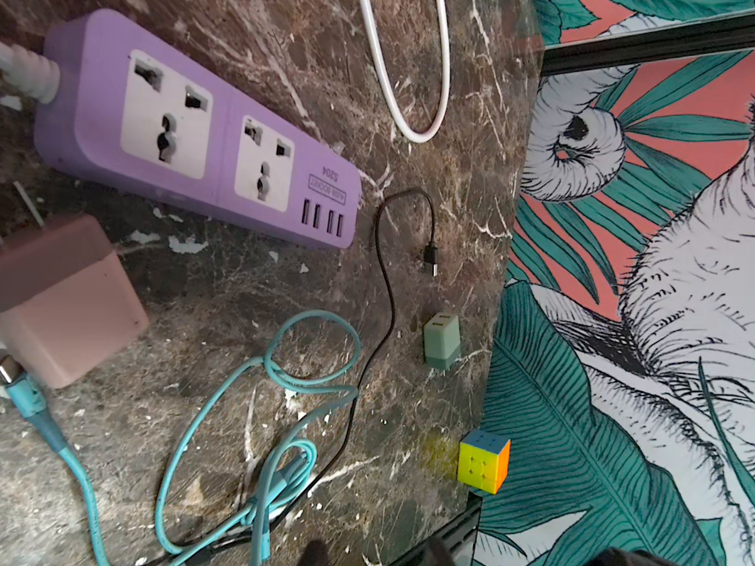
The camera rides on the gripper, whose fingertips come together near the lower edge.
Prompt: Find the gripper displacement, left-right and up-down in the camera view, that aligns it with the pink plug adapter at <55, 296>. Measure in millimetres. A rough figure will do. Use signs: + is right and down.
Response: (-105, -31)

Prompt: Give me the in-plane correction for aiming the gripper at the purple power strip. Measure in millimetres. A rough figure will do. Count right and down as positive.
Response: (-70, -75)

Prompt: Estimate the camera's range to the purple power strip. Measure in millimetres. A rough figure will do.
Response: 171

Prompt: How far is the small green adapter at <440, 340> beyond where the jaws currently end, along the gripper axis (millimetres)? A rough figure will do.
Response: 321

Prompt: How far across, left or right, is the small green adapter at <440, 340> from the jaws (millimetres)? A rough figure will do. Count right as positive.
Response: +71

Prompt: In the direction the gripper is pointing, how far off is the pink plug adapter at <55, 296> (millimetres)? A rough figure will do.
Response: 67

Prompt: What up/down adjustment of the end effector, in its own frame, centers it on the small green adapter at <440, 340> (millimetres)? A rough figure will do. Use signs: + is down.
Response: +126

